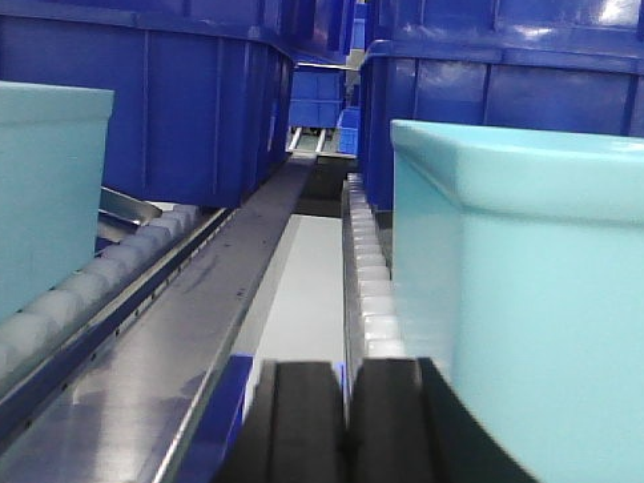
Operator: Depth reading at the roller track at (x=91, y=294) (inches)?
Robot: 15.6 in
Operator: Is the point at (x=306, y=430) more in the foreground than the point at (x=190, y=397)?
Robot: Yes
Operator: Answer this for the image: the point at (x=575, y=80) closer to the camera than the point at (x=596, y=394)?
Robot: No
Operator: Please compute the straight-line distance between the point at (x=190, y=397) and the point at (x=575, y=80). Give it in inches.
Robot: 17.9 in
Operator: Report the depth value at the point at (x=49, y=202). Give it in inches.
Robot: 14.8 in
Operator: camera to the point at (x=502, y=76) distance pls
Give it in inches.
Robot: 22.9 in
